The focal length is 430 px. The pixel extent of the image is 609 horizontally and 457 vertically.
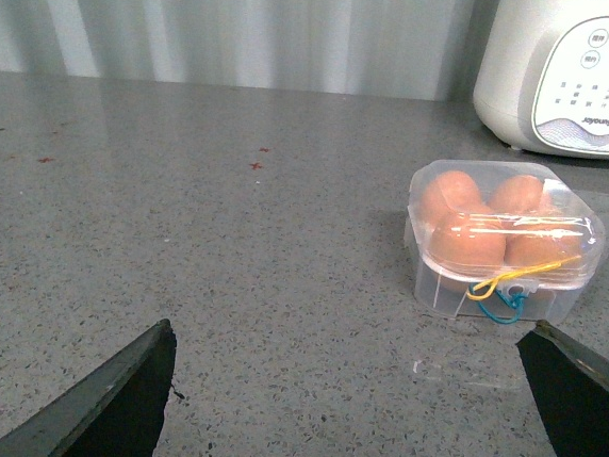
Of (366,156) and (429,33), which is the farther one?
(429,33)

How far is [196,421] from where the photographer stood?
18.8cm

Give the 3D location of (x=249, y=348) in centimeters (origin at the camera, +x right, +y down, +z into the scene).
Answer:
(-2.9, 6.5, 22.7)

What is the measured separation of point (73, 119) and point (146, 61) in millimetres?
250

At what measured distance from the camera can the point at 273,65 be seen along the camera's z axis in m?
0.74

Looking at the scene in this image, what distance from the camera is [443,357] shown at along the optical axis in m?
0.23

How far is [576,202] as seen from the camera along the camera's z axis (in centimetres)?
25.3

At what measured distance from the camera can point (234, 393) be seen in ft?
0.66

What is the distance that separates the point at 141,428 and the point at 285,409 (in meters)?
0.12

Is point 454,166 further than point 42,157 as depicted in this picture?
No

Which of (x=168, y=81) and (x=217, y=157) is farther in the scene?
(x=168, y=81)

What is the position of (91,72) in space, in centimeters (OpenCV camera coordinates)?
(-38.2, -27.8, 77.3)

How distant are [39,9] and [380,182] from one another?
679 millimetres

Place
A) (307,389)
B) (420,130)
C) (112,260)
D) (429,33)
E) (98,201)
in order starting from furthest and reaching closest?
(429,33) → (420,130) → (98,201) → (112,260) → (307,389)

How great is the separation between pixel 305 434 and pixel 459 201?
17.2 cm

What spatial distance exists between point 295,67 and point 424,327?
0.60 meters

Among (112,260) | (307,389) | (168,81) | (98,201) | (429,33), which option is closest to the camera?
(307,389)

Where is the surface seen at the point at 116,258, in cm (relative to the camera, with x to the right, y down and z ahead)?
(-13.0, 2.1, 29.5)

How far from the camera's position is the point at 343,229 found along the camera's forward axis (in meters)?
0.34

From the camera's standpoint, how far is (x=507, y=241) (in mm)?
244

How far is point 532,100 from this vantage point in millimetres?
460

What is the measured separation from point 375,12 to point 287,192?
0.44 metres

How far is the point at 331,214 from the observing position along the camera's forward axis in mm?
363
